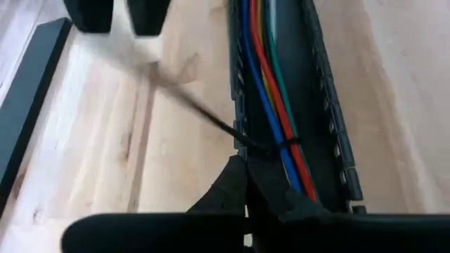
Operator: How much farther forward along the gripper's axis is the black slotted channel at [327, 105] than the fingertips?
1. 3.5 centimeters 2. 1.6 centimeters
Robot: 1
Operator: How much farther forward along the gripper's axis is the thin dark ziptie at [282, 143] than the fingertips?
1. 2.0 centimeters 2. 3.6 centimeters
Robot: 1
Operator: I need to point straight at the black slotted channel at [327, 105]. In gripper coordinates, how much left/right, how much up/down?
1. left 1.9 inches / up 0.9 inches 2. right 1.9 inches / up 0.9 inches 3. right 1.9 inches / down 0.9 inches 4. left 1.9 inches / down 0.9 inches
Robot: 2
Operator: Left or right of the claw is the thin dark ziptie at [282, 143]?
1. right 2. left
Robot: 1
